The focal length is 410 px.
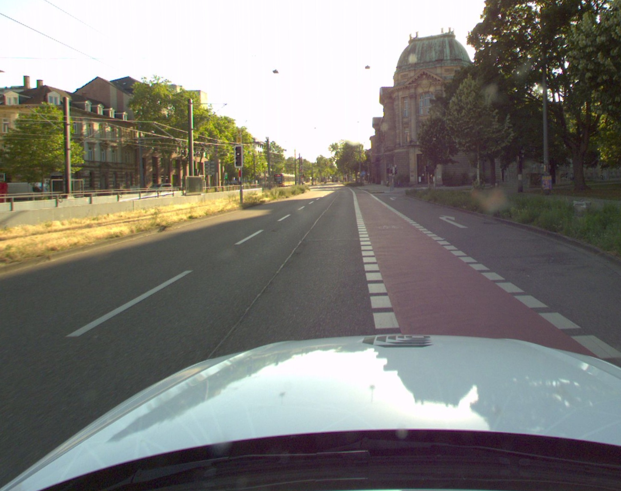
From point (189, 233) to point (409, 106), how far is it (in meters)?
62.0

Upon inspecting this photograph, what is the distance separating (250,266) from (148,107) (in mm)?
76671

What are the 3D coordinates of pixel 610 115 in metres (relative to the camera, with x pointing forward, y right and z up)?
(9.11, 7.71, 3.20)

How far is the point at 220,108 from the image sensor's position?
29.3m

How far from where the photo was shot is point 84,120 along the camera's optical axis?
70.6 metres

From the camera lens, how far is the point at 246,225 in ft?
48.7

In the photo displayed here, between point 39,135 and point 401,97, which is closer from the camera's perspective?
point 39,135

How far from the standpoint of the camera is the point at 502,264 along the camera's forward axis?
22.8ft

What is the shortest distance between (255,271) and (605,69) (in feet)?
31.9

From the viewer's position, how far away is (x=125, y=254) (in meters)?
9.76

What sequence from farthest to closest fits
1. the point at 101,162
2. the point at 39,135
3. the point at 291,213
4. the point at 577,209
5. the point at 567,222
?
the point at 101,162, the point at 39,135, the point at 291,213, the point at 577,209, the point at 567,222

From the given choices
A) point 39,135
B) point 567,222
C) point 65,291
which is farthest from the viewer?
point 39,135

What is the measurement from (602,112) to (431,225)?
19.7ft

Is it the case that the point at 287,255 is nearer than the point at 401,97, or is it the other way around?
the point at 287,255

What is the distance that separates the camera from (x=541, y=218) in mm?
10569

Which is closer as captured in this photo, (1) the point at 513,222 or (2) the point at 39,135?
(1) the point at 513,222

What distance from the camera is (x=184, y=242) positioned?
11271 mm

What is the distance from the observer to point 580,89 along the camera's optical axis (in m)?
9.55

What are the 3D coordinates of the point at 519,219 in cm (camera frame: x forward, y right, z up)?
(1261, 684, 75)

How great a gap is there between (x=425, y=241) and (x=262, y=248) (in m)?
3.81

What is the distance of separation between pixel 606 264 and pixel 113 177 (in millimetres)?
83331

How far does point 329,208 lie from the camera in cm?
2250

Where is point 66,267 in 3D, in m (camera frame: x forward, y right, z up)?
(8.44, -4.15, -0.30)
